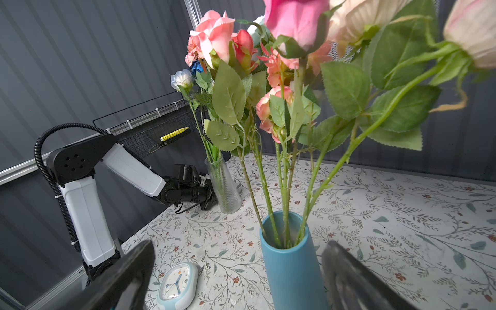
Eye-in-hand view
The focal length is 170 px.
To crop the blue vase out of the photo while keeping the flower at (x=212, y=33), which edge should you trim from: bottom or top? Answer: bottom
If this photo were rotated 90 degrees counterclockwise, would the green leaf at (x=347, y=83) end up nearer the bottom or top? Answer: top
Mirror the photo across its vertical centre line. From the bright pink rose at (x=292, y=16), which way is the flower at (x=212, y=33) now, left or right? Answer: right
Making a collage where they overlap and the real depth order is kept, which of the bright pink rose at (x=292, y=16) or the blue vase goes behind? Answer: the blue vase
Panning which way, left or right, would be a mistake if you want the green leaf centred in the shot? Answer: left
In the camera's image, would moving the blue vase straight to the left head it toward the flower at (x=212, y=33)? Answer: yes
